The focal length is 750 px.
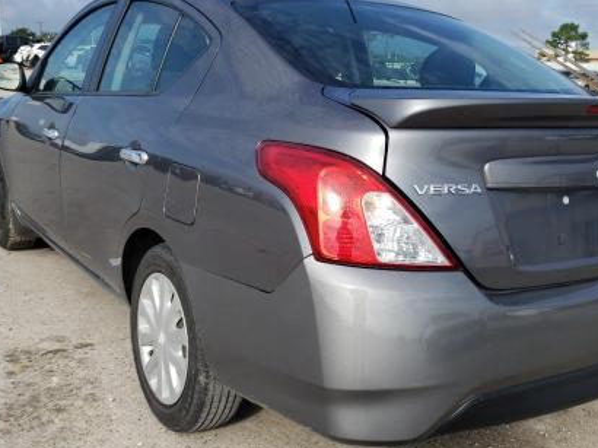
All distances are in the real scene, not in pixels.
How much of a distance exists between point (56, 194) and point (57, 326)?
663 millimetres

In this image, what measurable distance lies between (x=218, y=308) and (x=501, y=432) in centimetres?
125

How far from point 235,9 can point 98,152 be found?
859 millimetres

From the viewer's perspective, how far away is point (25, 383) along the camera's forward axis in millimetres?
3174

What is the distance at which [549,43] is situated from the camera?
3571mm

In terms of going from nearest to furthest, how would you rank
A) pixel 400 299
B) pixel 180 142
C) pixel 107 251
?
pixel 400 299 < pixel 180 142 < pixel 107 251

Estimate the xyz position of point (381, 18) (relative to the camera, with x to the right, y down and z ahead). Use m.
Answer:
(0.33, -0.82, 3.02)

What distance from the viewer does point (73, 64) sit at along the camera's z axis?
3.88m

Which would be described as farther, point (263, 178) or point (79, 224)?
point (79, 224)

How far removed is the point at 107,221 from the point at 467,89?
5.00 ft

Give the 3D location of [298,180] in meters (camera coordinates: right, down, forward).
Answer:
(0.00, -0.12, 2.04)

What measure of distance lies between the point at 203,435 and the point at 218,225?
0.90 metres

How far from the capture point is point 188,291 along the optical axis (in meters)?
2.45

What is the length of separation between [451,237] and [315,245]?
358 mm

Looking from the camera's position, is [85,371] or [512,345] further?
[85,371]

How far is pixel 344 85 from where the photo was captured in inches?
89.8

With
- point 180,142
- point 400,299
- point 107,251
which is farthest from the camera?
point 107,251

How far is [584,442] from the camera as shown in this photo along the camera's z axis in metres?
2.75

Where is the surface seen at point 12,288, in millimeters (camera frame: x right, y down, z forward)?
(-1643, 370, 4397)

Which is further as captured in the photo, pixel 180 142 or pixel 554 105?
pixel 180 142

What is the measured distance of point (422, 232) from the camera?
1947 mm

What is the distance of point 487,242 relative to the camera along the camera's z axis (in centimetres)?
200

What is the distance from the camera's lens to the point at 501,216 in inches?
79.8
